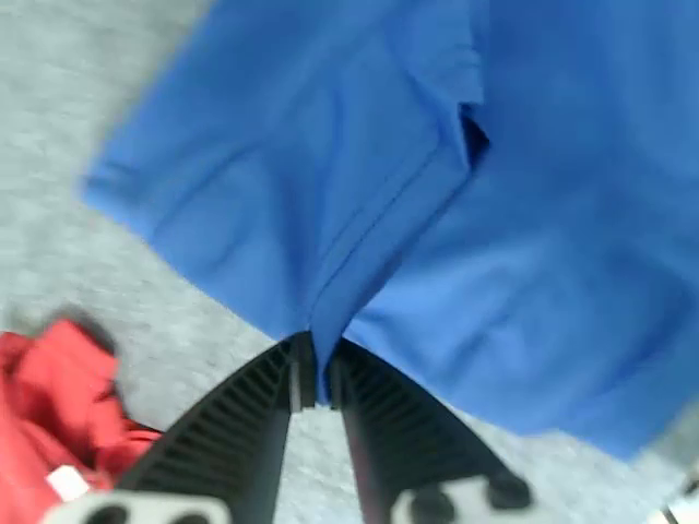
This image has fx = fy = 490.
<question>How far from the spot at pixel (682,371) is the spot at pixel (239,389) in inches? Answer in JSON.</question>
<answer>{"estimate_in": 7.1}</answer>
<question>How far from the camera would you say the spot at pixel (561,109) is in inches? Answer in JSON.</question>
<answer>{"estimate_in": 7.0}</answer>
<question>Which has the larger depth value, the spot at pixel (66,216) or the spot at pixel (682,371)? Answer in JSON.</question>
<answer>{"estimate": "spot at pixel (66,216)"}</answer>
<question>Taking 2 inches as the threshold, is the spot at pixel (239,389) beyond it from the camera? Answer in JSON.</question>
<answer>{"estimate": true}</answer>
